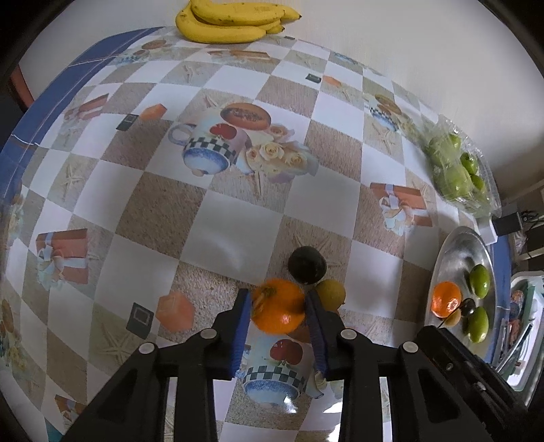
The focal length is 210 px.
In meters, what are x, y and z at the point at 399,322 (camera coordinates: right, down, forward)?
(0.125, 0.084, 0.172)

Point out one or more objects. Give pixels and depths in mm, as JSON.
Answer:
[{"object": "orange tangerine", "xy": [278, 310], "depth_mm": 122}, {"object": "dark plum", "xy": [307, 265], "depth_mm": 144}, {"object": "small yellow-brown fruit", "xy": [330, 293], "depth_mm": 142}]

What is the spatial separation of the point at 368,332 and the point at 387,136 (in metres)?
0.24

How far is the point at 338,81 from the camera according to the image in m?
0.24

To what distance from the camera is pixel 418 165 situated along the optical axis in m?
0.23

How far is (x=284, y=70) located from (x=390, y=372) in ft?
1.08

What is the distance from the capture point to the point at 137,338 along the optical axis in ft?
0.41

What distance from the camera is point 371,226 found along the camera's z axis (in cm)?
18.8

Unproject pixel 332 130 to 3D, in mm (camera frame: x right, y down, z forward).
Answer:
(64, -123, 207)

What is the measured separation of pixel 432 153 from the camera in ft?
0.73

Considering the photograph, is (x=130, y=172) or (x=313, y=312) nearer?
(x=313, y=312)

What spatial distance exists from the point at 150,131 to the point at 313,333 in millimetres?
226

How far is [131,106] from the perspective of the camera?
16.5 centimetres

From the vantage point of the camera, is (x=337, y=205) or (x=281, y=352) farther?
(x=337, y=205)

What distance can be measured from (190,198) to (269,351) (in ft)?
0.45

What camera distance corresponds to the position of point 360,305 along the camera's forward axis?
16.8cm

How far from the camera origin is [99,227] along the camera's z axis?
0.445 ft

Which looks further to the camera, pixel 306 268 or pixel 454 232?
pixel 454 232
